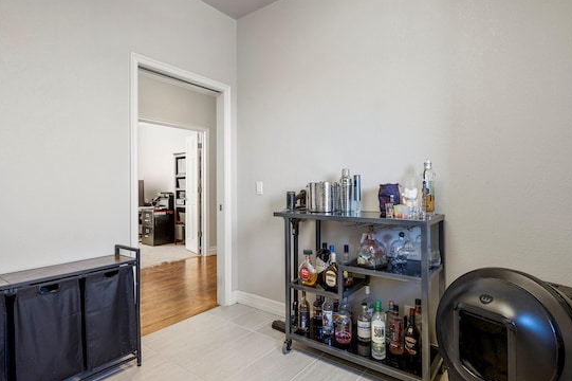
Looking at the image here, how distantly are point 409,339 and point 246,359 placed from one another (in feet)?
3.47

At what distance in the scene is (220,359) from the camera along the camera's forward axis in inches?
80.8

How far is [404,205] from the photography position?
172 cm

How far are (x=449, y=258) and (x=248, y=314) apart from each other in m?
1.77

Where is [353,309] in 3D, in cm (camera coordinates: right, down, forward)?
(51, 89, 226)

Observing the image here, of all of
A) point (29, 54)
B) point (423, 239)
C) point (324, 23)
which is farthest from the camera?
point (324, 23)

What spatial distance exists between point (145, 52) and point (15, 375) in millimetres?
2154

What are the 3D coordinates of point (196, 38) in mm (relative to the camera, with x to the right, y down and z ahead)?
(-801, -1361, 2715)

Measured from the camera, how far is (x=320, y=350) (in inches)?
83.4

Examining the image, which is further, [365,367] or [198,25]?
[198,25]

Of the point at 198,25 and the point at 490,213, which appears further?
the point at 198,25

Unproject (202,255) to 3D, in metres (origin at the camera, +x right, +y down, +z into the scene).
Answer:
(-1.41, 1.10, 5.20)

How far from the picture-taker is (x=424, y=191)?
1833 mm

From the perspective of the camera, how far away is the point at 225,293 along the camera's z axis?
9.76 ft

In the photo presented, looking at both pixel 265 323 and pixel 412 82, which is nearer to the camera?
pixel 412 82

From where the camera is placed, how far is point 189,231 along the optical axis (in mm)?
5640

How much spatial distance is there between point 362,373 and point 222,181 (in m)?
1.99

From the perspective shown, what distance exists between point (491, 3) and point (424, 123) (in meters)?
0.75

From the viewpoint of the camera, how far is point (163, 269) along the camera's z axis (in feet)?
14.4

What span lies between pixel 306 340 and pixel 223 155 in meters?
1.82

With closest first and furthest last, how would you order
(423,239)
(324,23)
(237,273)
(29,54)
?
(423,239) < (29,54) < (324,23) < (237,273)

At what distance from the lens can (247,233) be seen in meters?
2.97

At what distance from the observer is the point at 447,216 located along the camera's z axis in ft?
6.13
